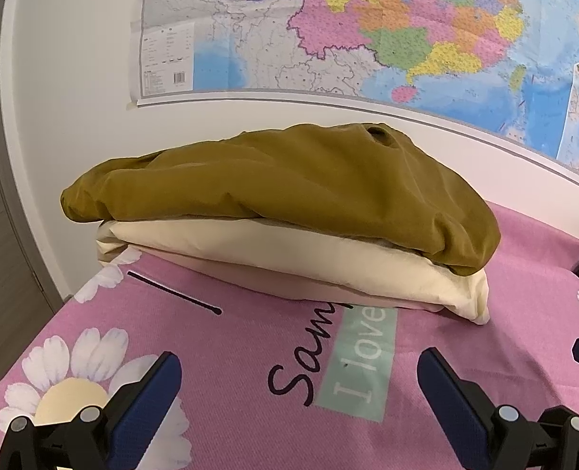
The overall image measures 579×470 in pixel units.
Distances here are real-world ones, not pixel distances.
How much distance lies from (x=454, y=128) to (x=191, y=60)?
17.79 inches

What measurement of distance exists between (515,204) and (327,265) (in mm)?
390

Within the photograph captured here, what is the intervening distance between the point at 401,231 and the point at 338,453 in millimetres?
156

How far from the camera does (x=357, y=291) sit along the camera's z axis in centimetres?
23.6

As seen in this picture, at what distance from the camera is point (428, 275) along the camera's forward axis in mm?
214

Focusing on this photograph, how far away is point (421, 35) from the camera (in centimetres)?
31.6

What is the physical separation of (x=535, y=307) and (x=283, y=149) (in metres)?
0.342

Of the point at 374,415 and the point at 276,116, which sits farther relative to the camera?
the point at 276,116

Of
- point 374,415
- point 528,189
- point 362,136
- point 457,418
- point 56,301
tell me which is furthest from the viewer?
point 56,301

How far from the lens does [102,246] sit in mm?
339

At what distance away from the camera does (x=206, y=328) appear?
22.1cm

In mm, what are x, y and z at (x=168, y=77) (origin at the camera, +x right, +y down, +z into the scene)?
(-228, -309, 468)

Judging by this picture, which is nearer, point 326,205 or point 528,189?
point 326,205

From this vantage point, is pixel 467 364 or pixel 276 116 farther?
pixel 276 116

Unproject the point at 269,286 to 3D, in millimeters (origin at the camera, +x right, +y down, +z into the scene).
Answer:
(-18, 45, 252)

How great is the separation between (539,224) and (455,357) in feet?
1.169

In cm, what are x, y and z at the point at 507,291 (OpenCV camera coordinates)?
(26.0, 5.9, 27.2)

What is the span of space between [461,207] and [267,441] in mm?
269

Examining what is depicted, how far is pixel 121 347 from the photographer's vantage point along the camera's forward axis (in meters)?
0.195

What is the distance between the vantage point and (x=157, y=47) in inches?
17.34

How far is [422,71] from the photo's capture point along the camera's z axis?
34.5 cm

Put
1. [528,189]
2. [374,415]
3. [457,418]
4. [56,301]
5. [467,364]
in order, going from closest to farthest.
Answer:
[457,418] → [374,415] → [467,364] → [528,189] → [56,301]

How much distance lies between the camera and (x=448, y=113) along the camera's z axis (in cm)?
36.1
